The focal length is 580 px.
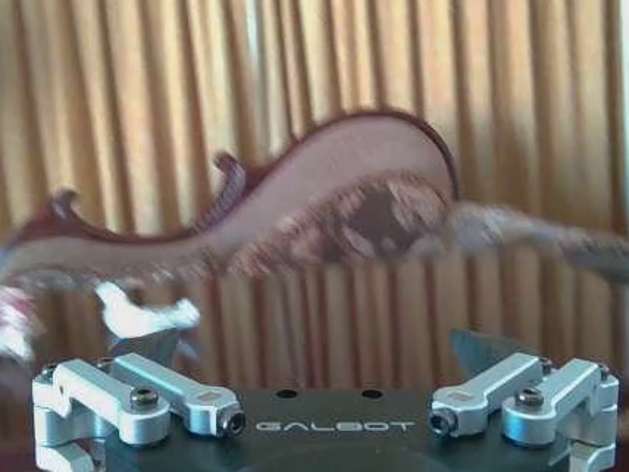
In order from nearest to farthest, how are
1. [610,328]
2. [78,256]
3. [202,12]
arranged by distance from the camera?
[610,328] → [78,256] → [202,12]

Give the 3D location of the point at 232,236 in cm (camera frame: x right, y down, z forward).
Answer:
(-28.0, -0.2, 196.8)

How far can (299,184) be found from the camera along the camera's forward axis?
1959 millimetres

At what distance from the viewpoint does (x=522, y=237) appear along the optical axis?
134.6 centimetres

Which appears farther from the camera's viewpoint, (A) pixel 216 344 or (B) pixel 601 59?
(B) pixel 601 59

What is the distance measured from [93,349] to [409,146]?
1568 millimetres

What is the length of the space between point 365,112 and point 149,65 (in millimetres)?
1016

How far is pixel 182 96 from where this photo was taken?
8.000 feet

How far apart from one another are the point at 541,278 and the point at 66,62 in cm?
228.4

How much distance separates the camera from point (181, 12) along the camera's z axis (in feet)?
7.819

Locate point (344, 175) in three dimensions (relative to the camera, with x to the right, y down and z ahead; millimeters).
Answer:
(100, -204, 1933)

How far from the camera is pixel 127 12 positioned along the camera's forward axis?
2.361 metres

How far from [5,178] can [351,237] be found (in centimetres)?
164.2

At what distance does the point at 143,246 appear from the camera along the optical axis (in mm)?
1948

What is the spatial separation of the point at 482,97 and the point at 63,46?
1850 millimetres

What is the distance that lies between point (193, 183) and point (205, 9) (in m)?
0.746

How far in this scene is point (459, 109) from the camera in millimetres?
2583

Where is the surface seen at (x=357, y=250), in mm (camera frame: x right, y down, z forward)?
(129, 42, 1749)

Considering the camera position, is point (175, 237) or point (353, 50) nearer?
point (175, 237)

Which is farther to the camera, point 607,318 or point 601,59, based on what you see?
point 601,59

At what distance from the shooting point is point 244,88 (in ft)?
8.048

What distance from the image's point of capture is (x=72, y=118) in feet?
7.937

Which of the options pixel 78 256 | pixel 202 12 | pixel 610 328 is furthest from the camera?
pixel 202 12
